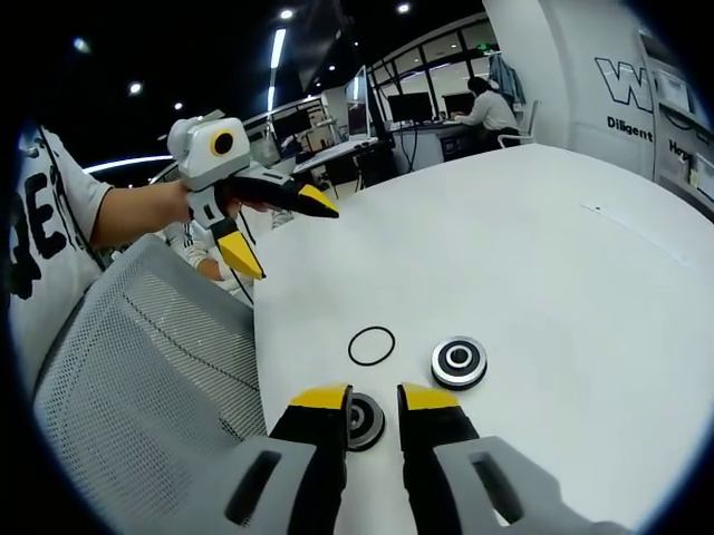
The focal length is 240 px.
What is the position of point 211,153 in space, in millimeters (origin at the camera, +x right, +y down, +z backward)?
(-150, -116, -168)

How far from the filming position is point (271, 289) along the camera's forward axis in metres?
0.335

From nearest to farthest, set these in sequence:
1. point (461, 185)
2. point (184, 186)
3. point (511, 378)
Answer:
point (511, 378) → point (184, 186) → point (461, 185)

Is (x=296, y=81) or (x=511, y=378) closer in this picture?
(x=511, y=378)

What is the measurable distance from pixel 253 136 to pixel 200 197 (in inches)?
196.31

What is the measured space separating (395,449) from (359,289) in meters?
0.184

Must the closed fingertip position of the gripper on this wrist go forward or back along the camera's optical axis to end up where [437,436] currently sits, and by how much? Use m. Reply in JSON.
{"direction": "back", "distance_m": 0.065}

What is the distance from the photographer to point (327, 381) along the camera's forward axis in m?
0.189

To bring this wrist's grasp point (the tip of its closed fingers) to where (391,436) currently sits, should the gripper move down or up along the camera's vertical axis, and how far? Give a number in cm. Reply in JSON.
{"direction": "down", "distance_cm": 5.3}

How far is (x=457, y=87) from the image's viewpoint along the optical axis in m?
2.514

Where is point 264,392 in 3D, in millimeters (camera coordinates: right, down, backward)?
(-99, 115, -191)

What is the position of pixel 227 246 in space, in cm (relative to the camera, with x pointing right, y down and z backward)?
(-10.9, -2.1, -15.9)

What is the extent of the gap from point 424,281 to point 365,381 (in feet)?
0.427

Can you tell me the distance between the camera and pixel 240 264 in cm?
16.1

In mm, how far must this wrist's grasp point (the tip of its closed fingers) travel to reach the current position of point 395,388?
54

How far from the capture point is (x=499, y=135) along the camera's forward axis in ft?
4.828

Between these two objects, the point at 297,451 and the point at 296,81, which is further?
the point at 296,81

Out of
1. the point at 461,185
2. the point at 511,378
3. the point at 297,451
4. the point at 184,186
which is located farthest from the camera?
the point at 461,185

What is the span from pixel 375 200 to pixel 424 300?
0.344m

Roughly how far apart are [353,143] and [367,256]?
54.0 cm

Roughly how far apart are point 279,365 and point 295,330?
1.85 inches

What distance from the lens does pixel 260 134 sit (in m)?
3.789

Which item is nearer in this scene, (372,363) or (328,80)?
(372,363)

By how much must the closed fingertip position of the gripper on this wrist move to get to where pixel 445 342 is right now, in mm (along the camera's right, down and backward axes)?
(56, -9, -44)

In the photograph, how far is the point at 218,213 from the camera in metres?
0.178

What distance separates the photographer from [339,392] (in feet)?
0.314

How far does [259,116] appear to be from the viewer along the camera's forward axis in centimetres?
359.0
